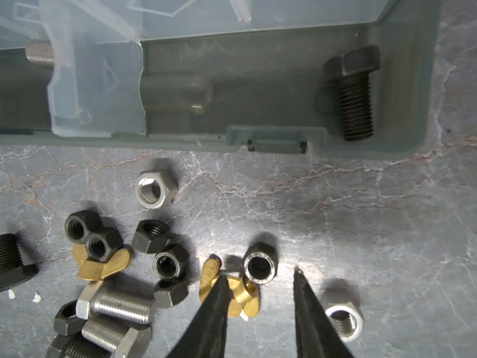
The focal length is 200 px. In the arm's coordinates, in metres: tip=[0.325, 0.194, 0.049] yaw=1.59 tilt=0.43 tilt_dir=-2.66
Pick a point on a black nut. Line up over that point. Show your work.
Black nut: at (260, 266)
Going straight down, the gripper lands at: (274, 256)
Error right in the image ≈ -0.010 m
Error up in the image ≈ -0.012 m
Image right, in the arm's axes = (cos(yaw), sin(yaw)) = (cos(1.59), sin(1.59)) = (-0.019, 1.000)
Image up, in the arm's axes = (-sin(yaw), cos(yaw)) = (-1.000, -0.019)
Move = error right × image right + error up × image up = -0.010 × (-0.019, 1.000) + (-0.012) × (-1.000, -0.019) = (0.012, -0.010) m
Goal = tip + move = (0.325, 0.194) + (0.012, -0.010) = (0.337, 0.184) m
Distance to move = √(0.012² + (-0.010)²) = 0.016 m
Lined up before moving (within 0.02 m)? 0.016 < 0.02, so yes
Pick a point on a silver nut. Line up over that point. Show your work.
Silver nut: at (342, 316)
Going straight down, the gripper lands at: (274, 256)
Error right in the image ≈ 0.044 m
Error up in the image ≈ -0.038 m
Image right, in the arm's axes = (cos(yaw), sin(yaw)) = (cos(1.59), sin(1.59)) = (-0.019, 1.000)
Image up, in the arm's axes = (-sin(yaw), cos(yaw)) = (-1.000, -0.019)
Move = error right × image right + error up × image up = 0.044 × (-0.019, 1.000) + (-0.038) × (-1.000, -0.019) = (0.037, 0.045) m
Goal = tip + move = (0.325, 0.194) + (0.037, 0.045) = (0.362, 0.239) m
Distance to move = √(0.037² + 0.045²) = 0.058 m
Lined up before moving (within 0.02 m)? 0.058 ≥ 0.02, so no
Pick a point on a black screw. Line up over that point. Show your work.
Black screw: at (351, 92)
Going straight down, the gripper lands at: (274, 256)
Error right in the image ≈ 0.040 m
Error up in the image ≈ 0.088 m
Image right, in the arm's axes = (cos(yaw), sin(yaw)) = (cos(1.59), sin(1.59)) = (-0.019, 1.000)
Image up, in the arm's axes = (-sin(yaw), cos(yaw)) = (-1.000, -0.019)
Move = error right × image right + error up × image up = 0.040 × (-0.019, 1.000) + 0.088 × (-1.000, -0.019) = (-0.089, 0.038) m
Goal = tip + move = (0.325, 0.194) + (-0.089, 0.038) = (0.236, 0.232) m
Distance to move = √((-0.089)² + 0.038²) = 0.097 m
Lined up before moving (within 0.02 m)? 0.097 ≥ 0.02, so no
